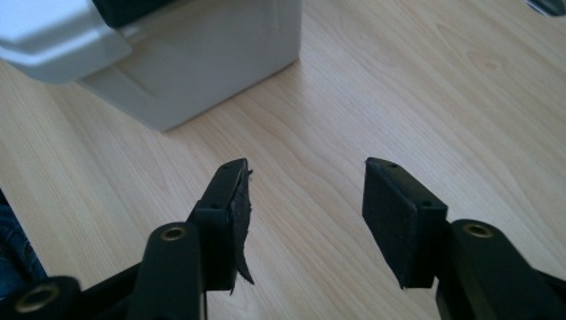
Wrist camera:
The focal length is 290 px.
From where the camera stands, is the point at (119,146) or the point at (47,298) closer?
A. the point at (119,146)
B. the point at (47,298)
B.

The point at (110,80) closer than the point at (251,47)?
A. No
B. Yes
B.

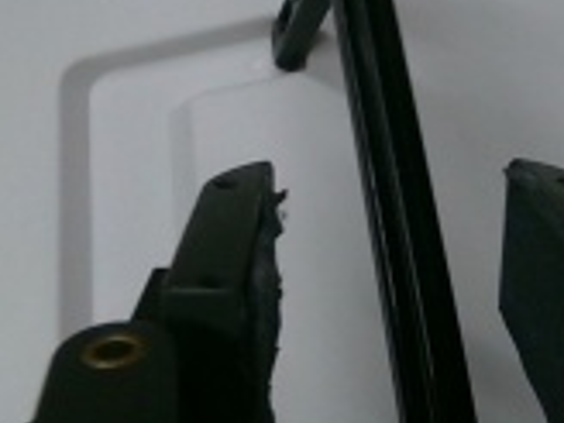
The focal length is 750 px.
From where the camera stands, is the point at (424,300) or the point at (558,146) closer?
A. the point at (424,300)
B. the point at (558,146)
A.

The point at (115,297) closer than the point at (194,355)?
A. Yes
B. No
B.

